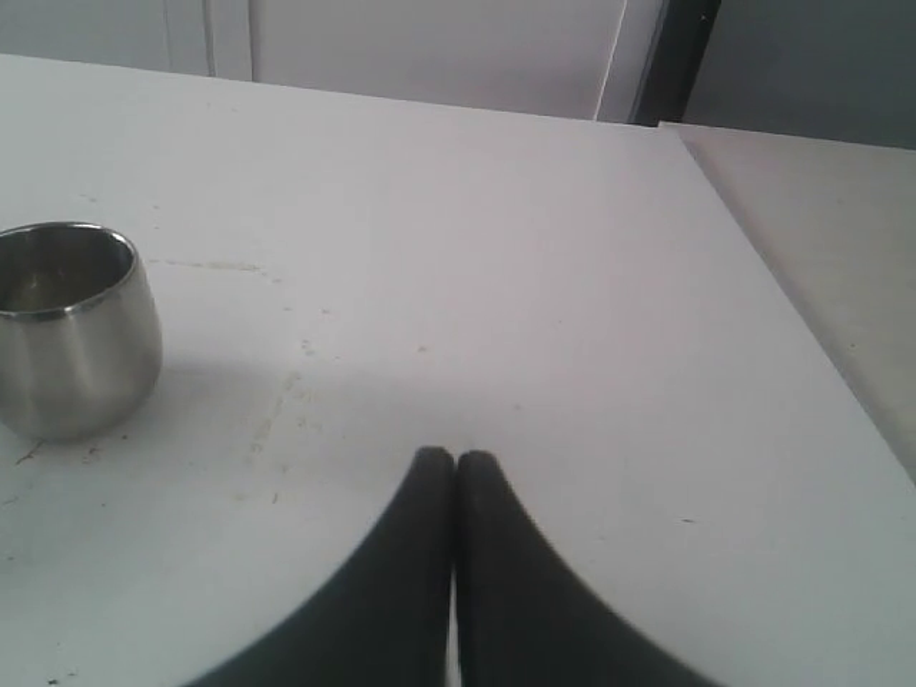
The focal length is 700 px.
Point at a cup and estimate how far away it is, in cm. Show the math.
Location: (72, 331)
Opposite edges: (81, 223), (81, 438)
Apparent size = 438 - 223 = 215 px
True size ≈ 9.6 cm
Depth = focal length · true size / apparent size = 700 · 9.6 / 215 = 31.3 cm
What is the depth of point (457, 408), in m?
0.382
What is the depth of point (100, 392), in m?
0.309
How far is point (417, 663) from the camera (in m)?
0.063
